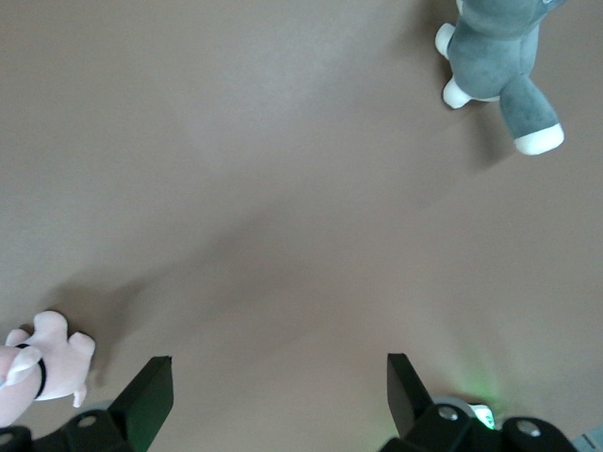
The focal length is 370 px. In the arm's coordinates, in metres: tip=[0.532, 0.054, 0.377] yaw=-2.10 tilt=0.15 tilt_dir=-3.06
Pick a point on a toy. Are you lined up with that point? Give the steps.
Toy: pixel (491, 47)
Going straight down, the gripper lands at: (270, 207)
Error right in the picture ≈ 0.260 m
Error up in the picture ≈ 0.196 m
Picture right, in the arm's axes = (cos(yaw), sin(yaw)) = (cos(-2.10), sin(-2.10)) = (-0.505, -0.863)
Picture up, in the arm's axes = (-sin(yaw), cos(yaw)) = (0.863, -0.505)
Move = error right × picture right + error up × picture up = 0.260 × (-0.505, -0.863) + 0.196 × (0.863, -0.505) = (0.038, -0.323) m
New position = tip + move = (0.532, 0.054) + (0.038, -0.323) = (0.570, -0.269) m
Distance to move = √(0.038² + (-0.323)²) = 0.325 m
Lined up (within 0.02 m)? 0.325 ≥ 0.02, so no
